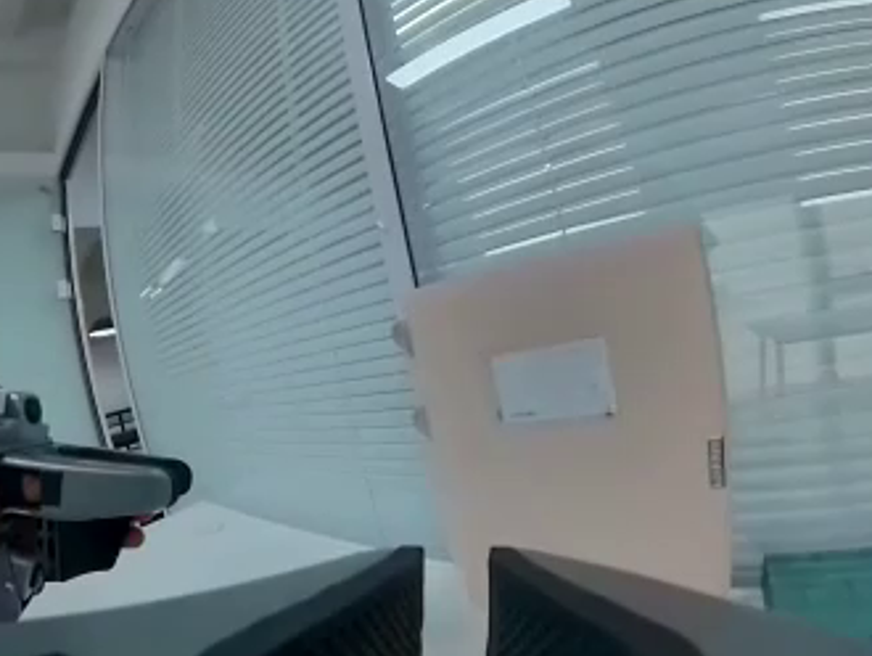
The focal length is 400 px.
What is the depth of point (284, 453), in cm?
63.0
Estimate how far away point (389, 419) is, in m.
0.498
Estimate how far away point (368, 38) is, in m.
0.405
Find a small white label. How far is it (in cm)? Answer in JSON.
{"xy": [553, 382], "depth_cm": 28.0}
